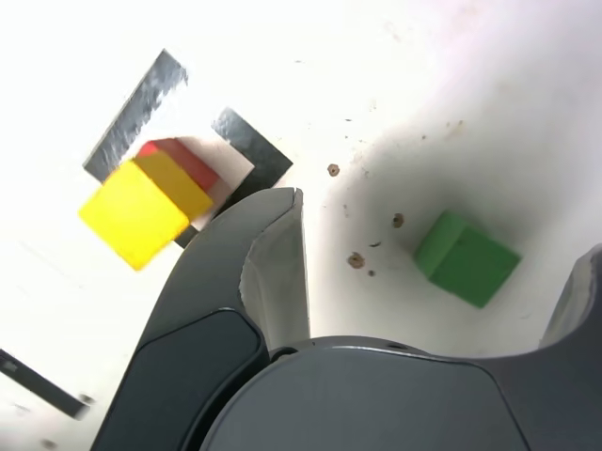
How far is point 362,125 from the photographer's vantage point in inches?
9.10

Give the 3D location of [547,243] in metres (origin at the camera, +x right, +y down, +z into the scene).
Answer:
(0.169, 0.012, 0.246)

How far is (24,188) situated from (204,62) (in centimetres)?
15.6

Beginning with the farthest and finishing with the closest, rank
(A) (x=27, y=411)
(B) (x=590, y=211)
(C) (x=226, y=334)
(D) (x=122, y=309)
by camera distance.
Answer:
(A) (x=27, y=411), (D) (x=122, y=309), (B) (x=590, y=211), (C) (x=226, y=334)

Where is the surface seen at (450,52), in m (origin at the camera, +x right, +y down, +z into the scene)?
(0.091, -0.104, 0.217)

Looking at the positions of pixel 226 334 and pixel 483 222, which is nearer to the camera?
pixel 226 334

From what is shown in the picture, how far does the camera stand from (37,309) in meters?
0.281

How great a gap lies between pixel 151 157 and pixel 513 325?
0.266m

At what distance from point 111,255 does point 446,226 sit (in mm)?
232

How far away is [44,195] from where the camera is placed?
25.5 cm

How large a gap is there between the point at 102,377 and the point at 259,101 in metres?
0.251

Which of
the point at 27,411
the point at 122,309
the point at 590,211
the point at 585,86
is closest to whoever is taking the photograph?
the point at 585,86

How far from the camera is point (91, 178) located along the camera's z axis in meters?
0.250

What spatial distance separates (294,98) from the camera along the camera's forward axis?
229 millimetres

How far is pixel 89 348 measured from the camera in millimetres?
289

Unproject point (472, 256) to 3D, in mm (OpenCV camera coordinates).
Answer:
(100, 17, 210)

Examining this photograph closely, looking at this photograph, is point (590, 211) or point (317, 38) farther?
point (590, 211)

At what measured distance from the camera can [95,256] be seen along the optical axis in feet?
0.874

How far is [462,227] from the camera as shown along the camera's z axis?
0.688 ft

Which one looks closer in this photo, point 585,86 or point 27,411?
point 585,86

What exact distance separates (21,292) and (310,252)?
0.224 metres

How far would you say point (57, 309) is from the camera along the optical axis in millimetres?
280

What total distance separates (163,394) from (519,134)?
0.247 m
